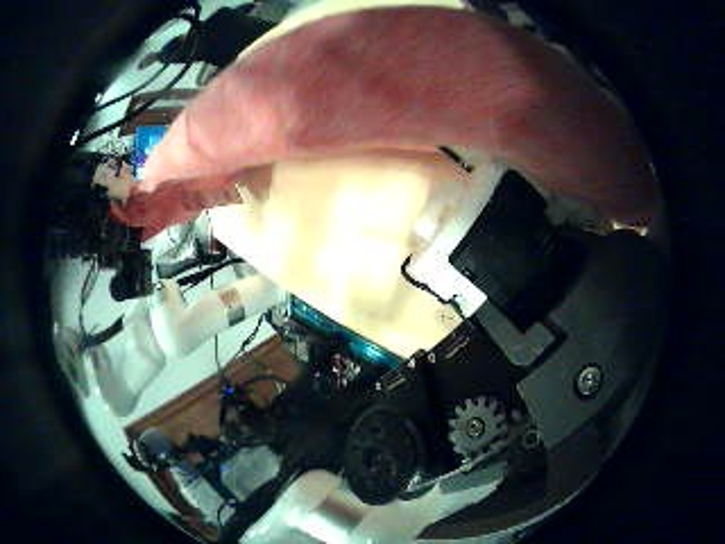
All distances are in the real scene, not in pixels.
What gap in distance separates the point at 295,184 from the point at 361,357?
37.9cm

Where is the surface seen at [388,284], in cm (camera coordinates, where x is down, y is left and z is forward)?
(2.3, -4.2, 22.6)

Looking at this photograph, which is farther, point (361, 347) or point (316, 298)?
point (361, 347)

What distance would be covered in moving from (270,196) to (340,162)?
0.172 metres

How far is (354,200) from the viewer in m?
0.216

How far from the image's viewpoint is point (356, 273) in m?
0.247

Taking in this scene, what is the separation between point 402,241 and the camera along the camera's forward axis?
0.657 feet

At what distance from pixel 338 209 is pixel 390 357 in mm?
293

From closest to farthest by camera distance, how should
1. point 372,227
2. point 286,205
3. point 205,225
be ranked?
1. point 372,227
2. point 286,205
3. point 205,225

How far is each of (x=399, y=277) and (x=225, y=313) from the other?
349 millimetres

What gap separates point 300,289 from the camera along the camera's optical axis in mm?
326

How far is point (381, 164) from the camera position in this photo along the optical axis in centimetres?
18.3

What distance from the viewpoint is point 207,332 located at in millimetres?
260

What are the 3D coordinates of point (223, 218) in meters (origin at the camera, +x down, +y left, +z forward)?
(-0.156, 0.431, 0.448)

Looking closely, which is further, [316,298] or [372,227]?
[316,298]

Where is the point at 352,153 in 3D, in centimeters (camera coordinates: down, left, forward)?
(-14.9, 0.6, 19.7)

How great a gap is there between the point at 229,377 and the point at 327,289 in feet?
5.331

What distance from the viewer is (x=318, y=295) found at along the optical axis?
0.304 metres

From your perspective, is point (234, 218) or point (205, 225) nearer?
point (234, 218)

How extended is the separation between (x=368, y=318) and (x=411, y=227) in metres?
0.151

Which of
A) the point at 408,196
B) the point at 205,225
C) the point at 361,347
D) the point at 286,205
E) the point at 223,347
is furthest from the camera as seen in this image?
the point at 223,347

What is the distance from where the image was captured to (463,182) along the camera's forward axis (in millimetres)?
147

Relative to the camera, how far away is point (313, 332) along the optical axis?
43.0 centimetres
